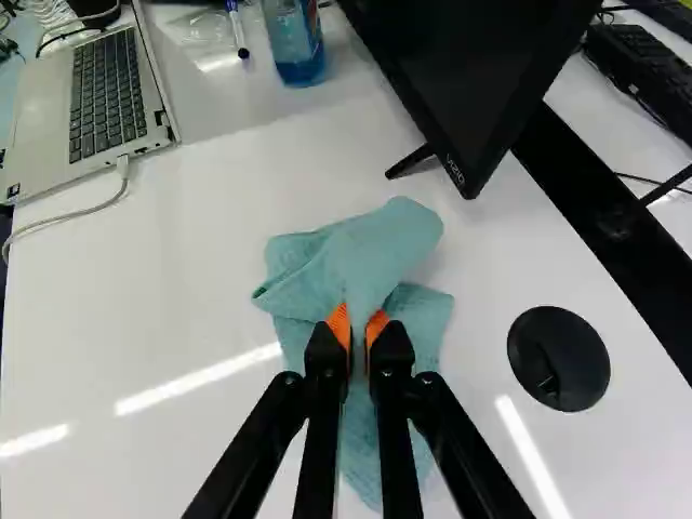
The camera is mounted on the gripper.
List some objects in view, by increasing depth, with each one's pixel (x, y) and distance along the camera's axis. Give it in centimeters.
1. black Vizio monitor: [470, 75], 18.4 cm
2. blue liquid bottle: [293, 27], 30.3 cm
3. white charging cable: [122, 161], 30.7 cm
4. black keyboard: [107, 110], 33.9 cm
5. clear plastic bag: [207, 36], 41.5 cm

